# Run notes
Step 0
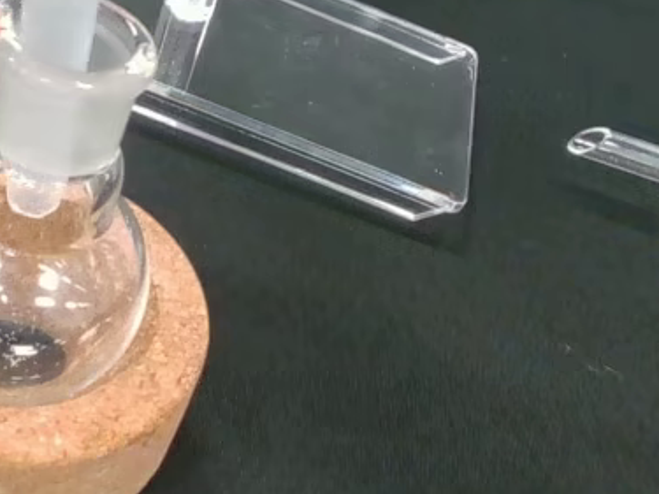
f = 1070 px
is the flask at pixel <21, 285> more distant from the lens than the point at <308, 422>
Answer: no
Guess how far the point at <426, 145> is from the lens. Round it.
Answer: about 33cm
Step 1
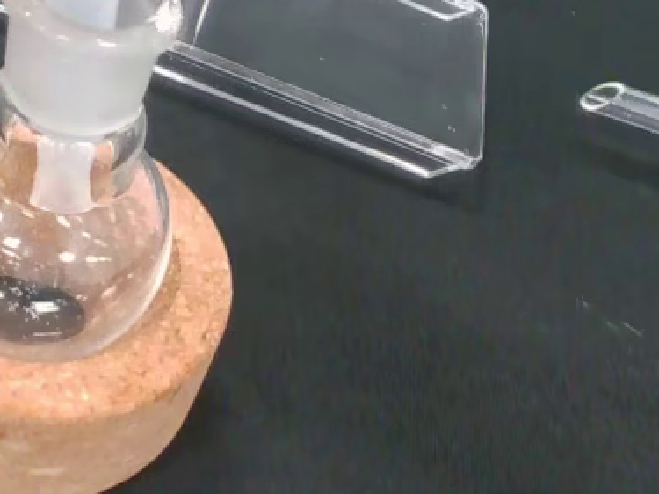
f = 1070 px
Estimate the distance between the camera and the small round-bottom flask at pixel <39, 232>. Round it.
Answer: about 18cm
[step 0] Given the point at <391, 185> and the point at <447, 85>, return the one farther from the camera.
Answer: the point at <447, 85>
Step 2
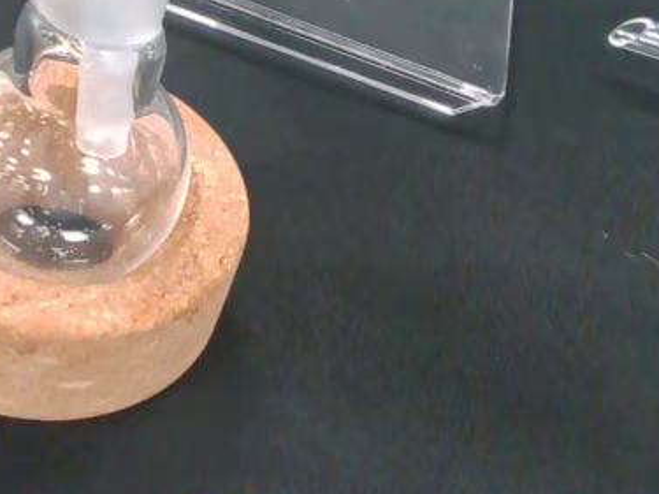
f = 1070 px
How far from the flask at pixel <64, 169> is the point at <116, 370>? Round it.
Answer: about 4cm
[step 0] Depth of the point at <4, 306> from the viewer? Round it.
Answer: about 19cm
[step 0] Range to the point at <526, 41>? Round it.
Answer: about 43cm
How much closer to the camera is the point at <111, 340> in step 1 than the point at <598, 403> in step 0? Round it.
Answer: 10cm
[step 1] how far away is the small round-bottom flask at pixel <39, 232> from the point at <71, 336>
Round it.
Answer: about 2cm
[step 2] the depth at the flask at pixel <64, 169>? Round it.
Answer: about 19cm
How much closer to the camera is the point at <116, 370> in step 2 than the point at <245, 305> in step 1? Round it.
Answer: 5cm
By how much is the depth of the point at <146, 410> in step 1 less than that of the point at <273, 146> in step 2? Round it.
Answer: 10cm
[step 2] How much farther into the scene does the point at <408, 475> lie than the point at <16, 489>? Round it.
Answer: about 3cm
